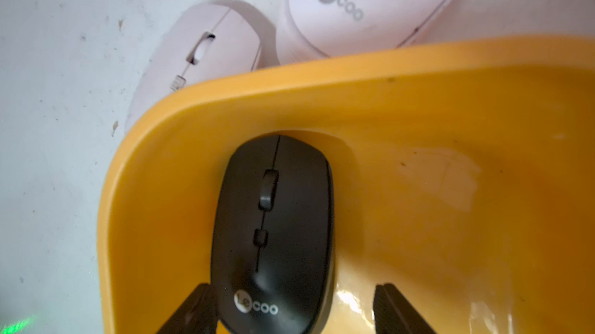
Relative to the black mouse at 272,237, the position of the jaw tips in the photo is lower.
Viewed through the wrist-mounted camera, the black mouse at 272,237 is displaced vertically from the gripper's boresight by 1.1 cm up.
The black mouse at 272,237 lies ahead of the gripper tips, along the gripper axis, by 1.9 cm.
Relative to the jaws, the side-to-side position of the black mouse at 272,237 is 1.3 cm left.
